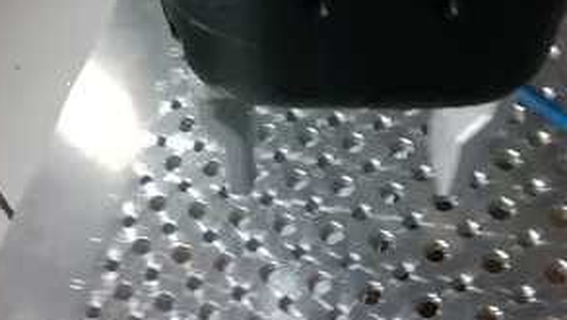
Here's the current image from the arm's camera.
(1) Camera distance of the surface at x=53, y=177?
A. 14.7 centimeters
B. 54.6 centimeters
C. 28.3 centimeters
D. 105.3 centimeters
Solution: C
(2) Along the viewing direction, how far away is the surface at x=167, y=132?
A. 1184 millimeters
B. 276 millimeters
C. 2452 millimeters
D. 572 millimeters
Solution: B
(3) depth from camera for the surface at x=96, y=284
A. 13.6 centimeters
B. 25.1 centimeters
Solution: B
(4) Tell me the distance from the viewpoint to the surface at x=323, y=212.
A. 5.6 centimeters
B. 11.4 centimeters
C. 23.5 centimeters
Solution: C
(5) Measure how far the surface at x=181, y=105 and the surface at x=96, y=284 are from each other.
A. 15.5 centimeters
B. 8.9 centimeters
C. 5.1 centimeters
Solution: B
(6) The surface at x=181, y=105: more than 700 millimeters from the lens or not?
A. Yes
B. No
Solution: B
